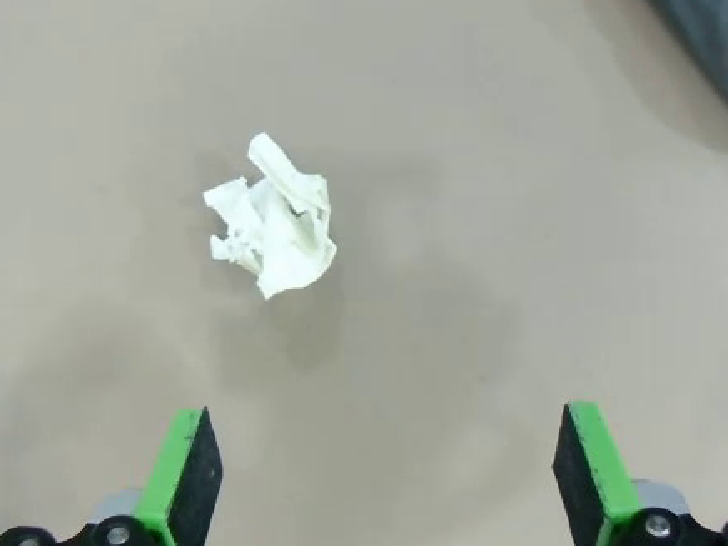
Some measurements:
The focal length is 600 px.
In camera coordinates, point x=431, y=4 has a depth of 32.0 cm.
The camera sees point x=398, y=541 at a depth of 32.9 cm.
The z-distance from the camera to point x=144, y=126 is 31.4 cm.
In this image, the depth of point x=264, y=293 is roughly 29.5 cm.
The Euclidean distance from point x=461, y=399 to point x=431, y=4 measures 22.3 cm.
